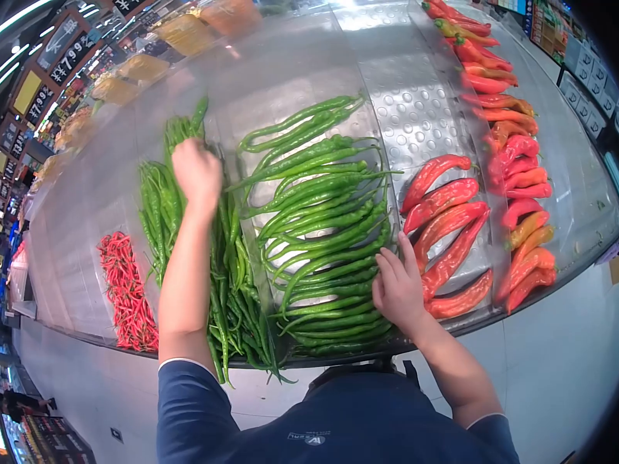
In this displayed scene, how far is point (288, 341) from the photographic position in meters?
0.512

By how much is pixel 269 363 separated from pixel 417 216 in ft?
1.401

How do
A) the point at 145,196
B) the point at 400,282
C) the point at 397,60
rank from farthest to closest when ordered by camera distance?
the point at 145,196, the point at 397,60, the point at 400,282

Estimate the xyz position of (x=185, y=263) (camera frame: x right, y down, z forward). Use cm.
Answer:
(-18.7, 4.7, 32.2)

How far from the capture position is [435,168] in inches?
16.48

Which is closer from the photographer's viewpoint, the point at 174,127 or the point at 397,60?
the point at 397,60

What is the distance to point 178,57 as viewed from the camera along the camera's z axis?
0.484 meters

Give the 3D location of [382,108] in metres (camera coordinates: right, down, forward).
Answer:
(0.161, -0.263, 0.439)

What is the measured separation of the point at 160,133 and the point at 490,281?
909mm

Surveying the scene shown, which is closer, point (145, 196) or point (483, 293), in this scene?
point (483, 293)

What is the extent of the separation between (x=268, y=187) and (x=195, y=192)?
187 millimetres

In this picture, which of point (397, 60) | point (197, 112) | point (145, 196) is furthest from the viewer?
point (145, 196)

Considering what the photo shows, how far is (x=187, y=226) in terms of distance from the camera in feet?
1.103

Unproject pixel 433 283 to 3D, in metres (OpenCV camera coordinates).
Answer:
(0.252, 0.101, 0.422)

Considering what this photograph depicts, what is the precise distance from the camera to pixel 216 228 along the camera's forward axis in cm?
49.3

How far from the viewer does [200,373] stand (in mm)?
240

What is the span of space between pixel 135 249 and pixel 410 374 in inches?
35.29

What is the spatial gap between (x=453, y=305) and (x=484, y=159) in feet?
1.050

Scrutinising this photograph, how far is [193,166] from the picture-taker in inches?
13.25

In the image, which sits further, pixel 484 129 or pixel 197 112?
pixel 197 112

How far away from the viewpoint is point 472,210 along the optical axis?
16.08 inches

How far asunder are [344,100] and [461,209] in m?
0.327

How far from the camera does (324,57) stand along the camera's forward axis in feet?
1.413
